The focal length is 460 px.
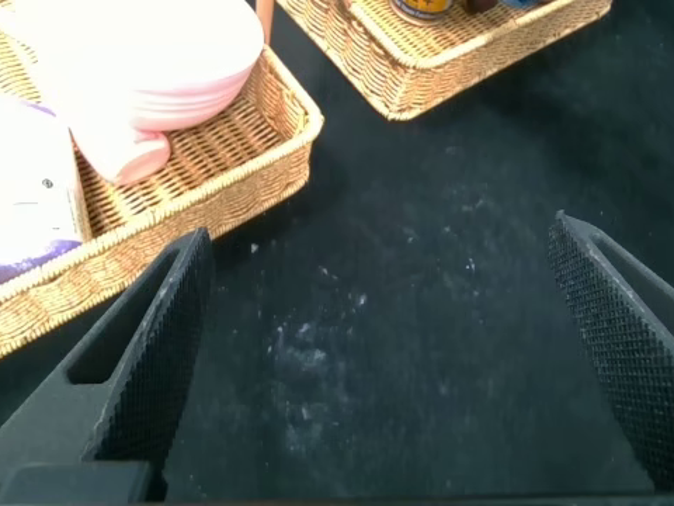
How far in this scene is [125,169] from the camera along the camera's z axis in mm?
321

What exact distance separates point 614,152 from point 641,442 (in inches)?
18.08

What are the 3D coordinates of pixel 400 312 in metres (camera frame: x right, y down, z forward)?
(0.049, 0.045, 0.344)

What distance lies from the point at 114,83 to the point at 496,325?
0.31 metres

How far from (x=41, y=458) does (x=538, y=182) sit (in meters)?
0.44

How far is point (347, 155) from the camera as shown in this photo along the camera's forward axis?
40.1 centimetres

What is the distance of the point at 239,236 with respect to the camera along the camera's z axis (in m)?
0.35

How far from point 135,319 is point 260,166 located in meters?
0.22

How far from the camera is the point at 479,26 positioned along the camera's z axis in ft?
1.65

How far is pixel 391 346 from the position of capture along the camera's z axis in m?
0.33

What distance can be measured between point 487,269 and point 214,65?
10.14 inches

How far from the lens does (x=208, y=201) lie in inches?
11.56

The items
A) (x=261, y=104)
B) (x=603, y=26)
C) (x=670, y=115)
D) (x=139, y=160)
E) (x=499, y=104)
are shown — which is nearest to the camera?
(x=139, y=160)

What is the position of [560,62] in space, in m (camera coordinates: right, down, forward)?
(0.256, -0.218, 0.511)

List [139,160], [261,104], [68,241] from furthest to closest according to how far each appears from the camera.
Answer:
[261,104] > [139,160] > [68,241]

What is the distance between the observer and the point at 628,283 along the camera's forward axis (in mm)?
95

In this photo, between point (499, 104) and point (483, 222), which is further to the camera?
point (499, 104)

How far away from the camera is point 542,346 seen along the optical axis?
353mm

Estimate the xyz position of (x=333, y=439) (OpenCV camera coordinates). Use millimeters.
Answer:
(-2, 122, 297)

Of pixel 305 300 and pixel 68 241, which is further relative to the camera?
pixel 305 300

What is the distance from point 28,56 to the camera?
0.37 m

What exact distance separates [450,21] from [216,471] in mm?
489

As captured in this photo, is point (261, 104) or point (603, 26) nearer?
point (261, 104)
